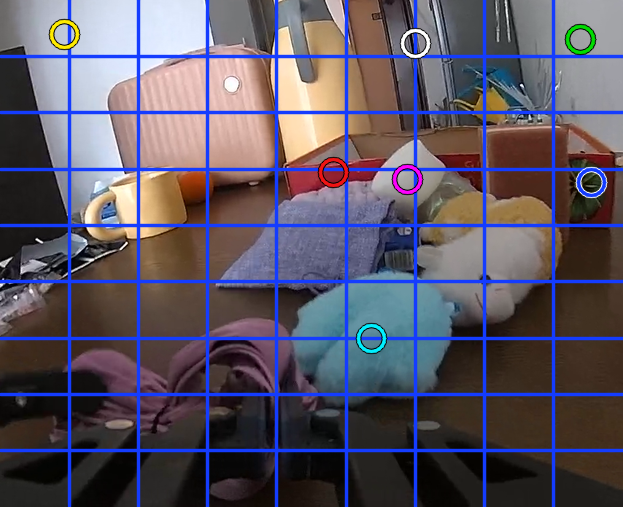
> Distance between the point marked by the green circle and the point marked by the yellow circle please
343.1 cm
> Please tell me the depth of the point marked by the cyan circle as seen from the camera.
21.2 cm
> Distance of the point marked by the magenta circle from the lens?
35.1 cm
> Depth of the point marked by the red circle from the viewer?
43.5 cm
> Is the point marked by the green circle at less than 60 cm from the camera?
no
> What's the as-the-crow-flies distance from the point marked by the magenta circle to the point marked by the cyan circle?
17.6 cm
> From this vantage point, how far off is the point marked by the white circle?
429.3 cm
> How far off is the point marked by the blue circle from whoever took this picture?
34.7 cm
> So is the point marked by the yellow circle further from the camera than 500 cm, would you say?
no
